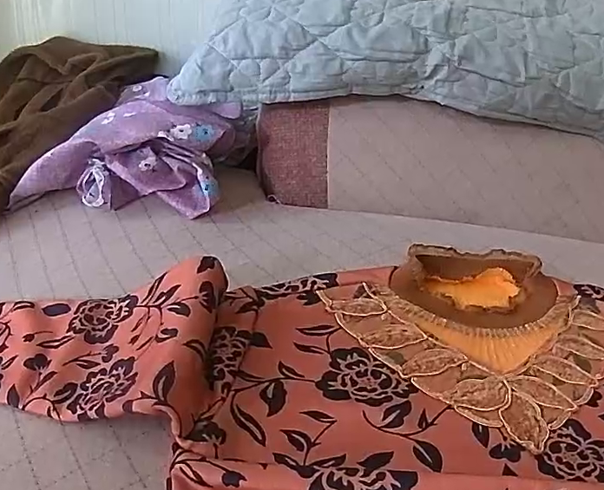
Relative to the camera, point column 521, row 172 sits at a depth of 26in.
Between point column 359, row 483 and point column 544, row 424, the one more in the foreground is point column 359, row 483.
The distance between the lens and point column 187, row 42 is 38in.
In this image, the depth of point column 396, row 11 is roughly 24in.
